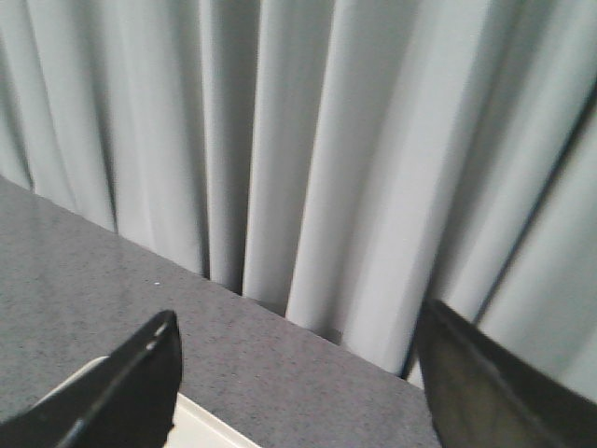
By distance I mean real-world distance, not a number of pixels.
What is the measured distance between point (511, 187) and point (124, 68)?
1.790 feet

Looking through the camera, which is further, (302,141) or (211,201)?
(211,201)

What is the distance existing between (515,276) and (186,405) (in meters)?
0.409

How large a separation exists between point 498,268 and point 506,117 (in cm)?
16.6

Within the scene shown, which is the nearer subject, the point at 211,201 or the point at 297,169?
the point at 297,169

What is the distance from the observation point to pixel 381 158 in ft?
1.851

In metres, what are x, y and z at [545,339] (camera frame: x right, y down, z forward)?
(0.295, 0.149, 0.549)

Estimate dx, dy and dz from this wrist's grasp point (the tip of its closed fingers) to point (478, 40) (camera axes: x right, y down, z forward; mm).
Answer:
(161, -187, 300)

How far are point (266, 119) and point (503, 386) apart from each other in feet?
1.771

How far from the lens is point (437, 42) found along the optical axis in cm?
45.3

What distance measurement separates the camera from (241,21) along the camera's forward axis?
1.869 ft

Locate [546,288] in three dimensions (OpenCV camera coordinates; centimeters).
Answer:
(27.3, 8.2, 50.6)

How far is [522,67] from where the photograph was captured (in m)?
0.458

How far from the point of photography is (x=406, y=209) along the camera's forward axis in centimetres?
53.9

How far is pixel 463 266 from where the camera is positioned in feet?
1.770

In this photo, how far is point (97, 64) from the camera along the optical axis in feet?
2.332

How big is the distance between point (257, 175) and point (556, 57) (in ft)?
1.205

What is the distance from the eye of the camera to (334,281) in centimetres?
67.0

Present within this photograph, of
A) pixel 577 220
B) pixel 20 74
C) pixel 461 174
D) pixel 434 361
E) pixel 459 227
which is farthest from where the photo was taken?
pixel 20 74

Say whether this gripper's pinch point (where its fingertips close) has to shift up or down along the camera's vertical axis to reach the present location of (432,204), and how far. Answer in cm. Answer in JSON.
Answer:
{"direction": "up", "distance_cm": 4.1}

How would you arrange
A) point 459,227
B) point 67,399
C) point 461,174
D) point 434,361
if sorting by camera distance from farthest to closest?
point 459,227
point 461,174
point 434,361
point 67,399

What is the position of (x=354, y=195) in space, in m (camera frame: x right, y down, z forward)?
(0.077, -0.023, 0.595)

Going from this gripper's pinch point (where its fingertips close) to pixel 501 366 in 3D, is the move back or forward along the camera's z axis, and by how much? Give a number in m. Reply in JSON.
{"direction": "back", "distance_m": 0.036}

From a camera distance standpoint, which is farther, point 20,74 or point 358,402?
point 20,74

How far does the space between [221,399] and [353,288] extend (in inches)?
9.08

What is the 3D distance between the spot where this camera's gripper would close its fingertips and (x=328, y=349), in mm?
581

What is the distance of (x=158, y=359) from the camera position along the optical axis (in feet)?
0.306
